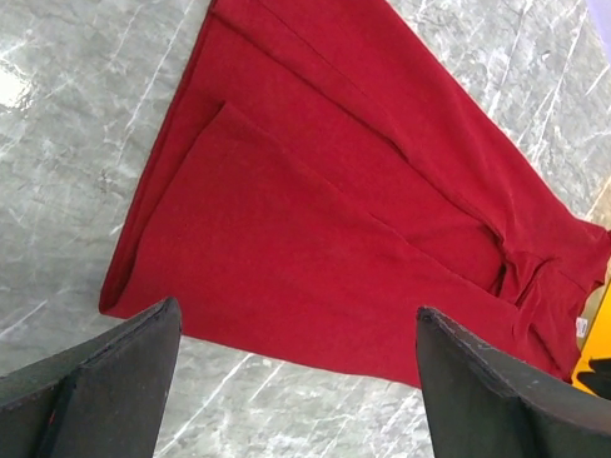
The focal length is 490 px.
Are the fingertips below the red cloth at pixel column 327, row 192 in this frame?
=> Yes.
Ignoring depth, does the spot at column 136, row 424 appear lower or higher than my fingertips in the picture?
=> Lower.
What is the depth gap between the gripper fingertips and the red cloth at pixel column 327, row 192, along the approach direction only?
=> 17.7 cm.
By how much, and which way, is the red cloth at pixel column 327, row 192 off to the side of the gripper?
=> Right by 1.1 cm.
